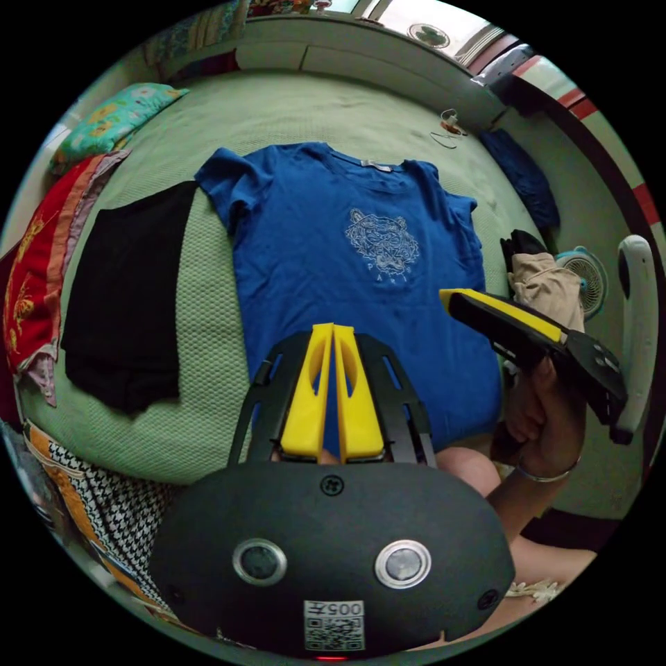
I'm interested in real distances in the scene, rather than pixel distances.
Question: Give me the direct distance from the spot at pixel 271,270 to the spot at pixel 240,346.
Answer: around 12.3 centimeters

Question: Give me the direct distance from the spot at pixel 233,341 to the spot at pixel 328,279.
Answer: around 17.5 centimeters

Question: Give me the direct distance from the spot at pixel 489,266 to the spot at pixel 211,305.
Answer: around 63.6 centimeters

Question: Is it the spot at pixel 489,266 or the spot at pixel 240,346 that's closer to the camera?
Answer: the spot at pixel 240,346

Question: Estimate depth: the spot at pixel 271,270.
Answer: around 27.8 centimeters

